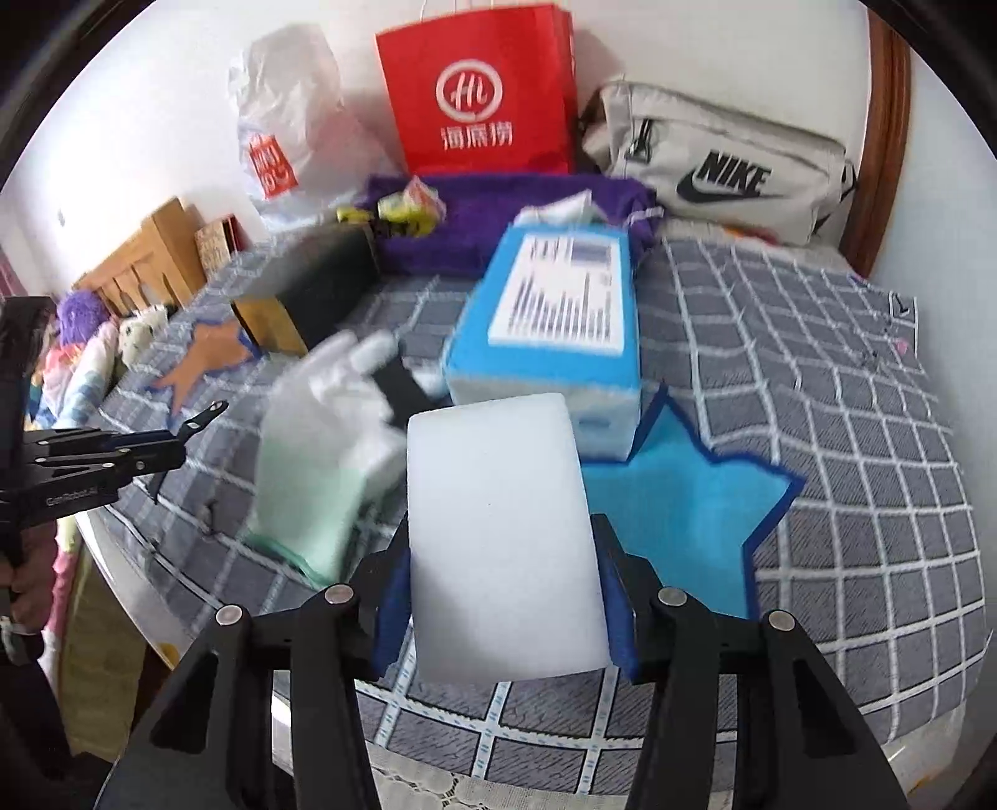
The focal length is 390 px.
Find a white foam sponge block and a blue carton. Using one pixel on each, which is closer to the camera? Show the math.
White foam sponge block: at (506, 597), depth: about 9.0 cm
Blue carton: at (548, 321), depth: about 18.0 cm
Compare the depths: 9.0 < 18.0
Answer: white foam sponge block
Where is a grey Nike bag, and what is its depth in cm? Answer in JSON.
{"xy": [715, 164], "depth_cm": 31.3}
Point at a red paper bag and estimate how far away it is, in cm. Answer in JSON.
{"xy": [483, 94], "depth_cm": 33.3}
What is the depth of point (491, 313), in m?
0.189
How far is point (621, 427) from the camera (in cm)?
17.4
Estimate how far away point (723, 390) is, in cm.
21.0
